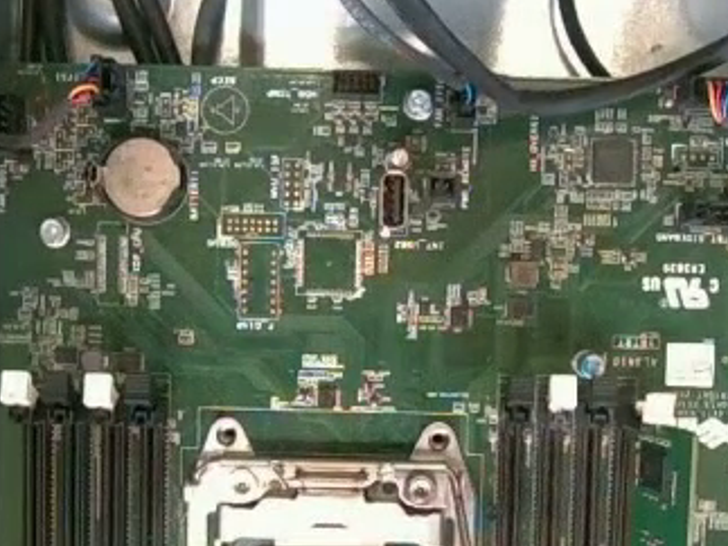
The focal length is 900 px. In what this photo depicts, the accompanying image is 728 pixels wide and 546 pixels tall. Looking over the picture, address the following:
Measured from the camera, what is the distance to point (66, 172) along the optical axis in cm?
24.0

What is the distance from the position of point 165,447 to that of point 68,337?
1.53 inches

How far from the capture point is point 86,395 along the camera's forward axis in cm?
21.8

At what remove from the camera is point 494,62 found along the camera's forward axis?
253mm

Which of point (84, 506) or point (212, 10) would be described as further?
point (212, 10)

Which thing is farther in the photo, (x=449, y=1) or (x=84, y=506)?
(x=449, y=1)

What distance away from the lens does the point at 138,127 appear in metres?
0.241

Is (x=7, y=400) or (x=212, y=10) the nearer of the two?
(x=7, y=400)

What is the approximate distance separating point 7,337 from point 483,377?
0.414 ft

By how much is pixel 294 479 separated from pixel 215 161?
86mm

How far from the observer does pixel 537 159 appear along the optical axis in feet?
0.783

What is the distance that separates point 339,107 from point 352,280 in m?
0.046

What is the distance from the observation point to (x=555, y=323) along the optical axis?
0.236 m

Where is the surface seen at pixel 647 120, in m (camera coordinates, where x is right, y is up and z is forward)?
(0.075, 0.040, 0.239)

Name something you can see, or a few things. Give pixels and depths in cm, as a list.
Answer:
- green board (352, 262): 23.8 cm
- cover (323, 479): 22.8 cm

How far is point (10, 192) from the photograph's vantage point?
240 mm

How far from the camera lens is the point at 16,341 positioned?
23.8 cm

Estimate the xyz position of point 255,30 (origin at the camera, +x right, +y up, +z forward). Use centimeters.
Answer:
(-3.0, 6.7, 25.6)
